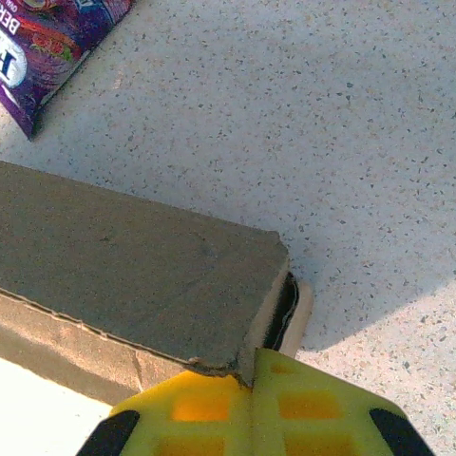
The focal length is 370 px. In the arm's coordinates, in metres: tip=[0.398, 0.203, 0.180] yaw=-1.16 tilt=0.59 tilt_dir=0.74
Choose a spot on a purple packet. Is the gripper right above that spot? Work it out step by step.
Purple packet: pixel (21, 47)
Going straight down, the gripper lands at: (304, 305)
Error right in the image ≈ -0.210 m
Error up in the image ≈ 0.198 m
Image right, in the arm's axes = (cos(yaw), sin(yaw)) = (cos(-1.16), sin(-1.16)) = (0.399, -0.917)
Image up, in the arm's axes = (-sin(yaw), cos(yaw)) = (0.917, 0.399)
Move = error right × image right + error up × image up = -0.210 × (0.399, -0.917) + 0.198 × (0.917, 0.399) = (0.098, 0.272) m
Goal = tip + move = (0.398, 0.203) + (0.098, 0.272) = (0.496, 0.475) m
Distance to move = √(0.098² + 0.272²) = 0.289 m
Lined up (within 0.02 m)? 0.289 ≥ 0.02, so no
